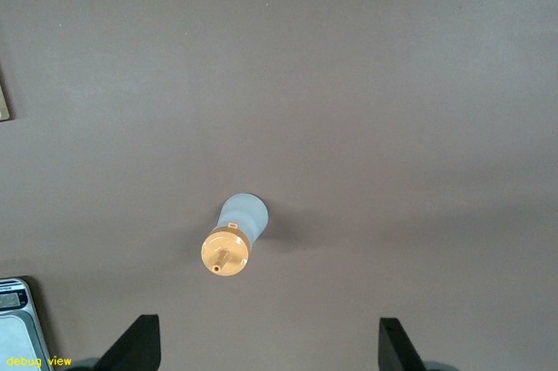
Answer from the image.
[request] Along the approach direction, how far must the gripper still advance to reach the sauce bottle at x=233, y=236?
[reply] About 9.6 inches.
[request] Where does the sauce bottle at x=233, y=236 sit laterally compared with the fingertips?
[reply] Left by 2.2 inches.
